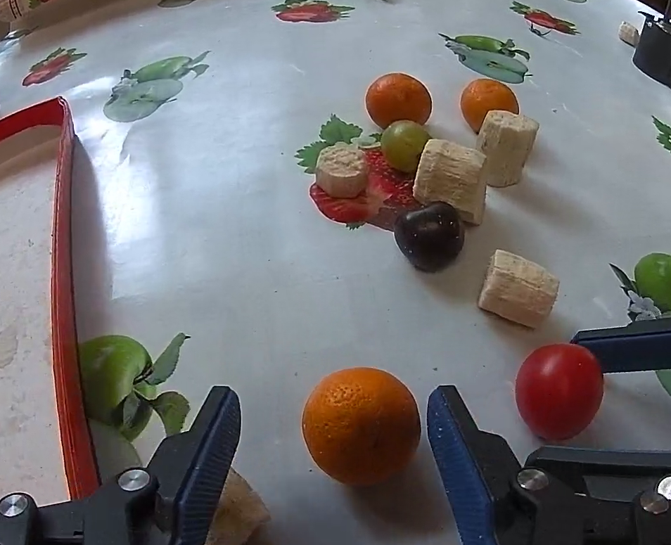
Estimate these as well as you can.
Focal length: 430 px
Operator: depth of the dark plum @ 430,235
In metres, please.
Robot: The camera is 0.16m from the dark plum @ 430,235.
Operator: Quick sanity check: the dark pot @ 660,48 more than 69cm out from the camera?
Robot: Nope.
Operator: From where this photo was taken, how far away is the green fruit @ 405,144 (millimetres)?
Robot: Approximately 203mm.
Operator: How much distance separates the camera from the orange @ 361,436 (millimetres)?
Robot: Approximately 110mm.
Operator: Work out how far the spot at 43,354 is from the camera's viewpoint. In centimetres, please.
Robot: 15cm or so.
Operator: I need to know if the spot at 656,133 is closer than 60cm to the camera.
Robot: Yep.
